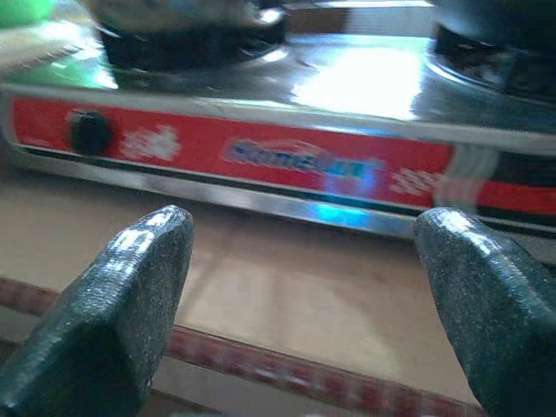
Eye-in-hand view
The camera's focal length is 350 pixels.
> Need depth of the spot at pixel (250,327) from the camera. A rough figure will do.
23 centimetres or so.
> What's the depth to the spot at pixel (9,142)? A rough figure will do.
36 centimetres, roughly.
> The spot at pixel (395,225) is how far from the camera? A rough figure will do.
The camera is 25 centimetres from the spot at pixel (395,225).
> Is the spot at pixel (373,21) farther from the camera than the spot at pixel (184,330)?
yes
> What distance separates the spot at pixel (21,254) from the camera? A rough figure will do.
29 centimetres.
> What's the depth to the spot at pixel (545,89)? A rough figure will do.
I'd say 28 centimetres.
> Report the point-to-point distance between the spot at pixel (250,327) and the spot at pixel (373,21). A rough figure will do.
roughly 56 centimetres
